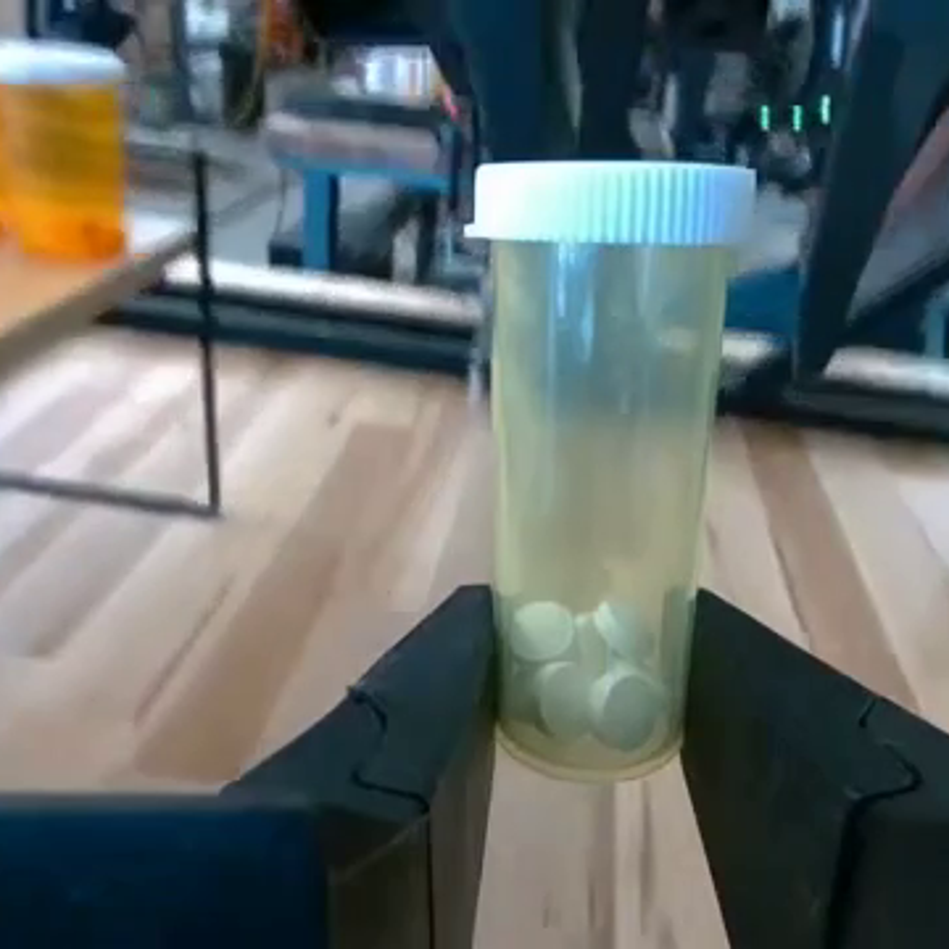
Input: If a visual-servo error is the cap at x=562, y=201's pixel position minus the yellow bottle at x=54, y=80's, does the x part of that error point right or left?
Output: Right
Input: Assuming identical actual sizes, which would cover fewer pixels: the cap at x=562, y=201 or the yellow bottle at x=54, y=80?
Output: The yellow bottle
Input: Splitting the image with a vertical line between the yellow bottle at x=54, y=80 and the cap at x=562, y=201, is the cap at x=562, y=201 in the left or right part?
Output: Right
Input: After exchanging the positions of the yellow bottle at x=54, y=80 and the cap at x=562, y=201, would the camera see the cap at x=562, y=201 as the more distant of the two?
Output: Yes
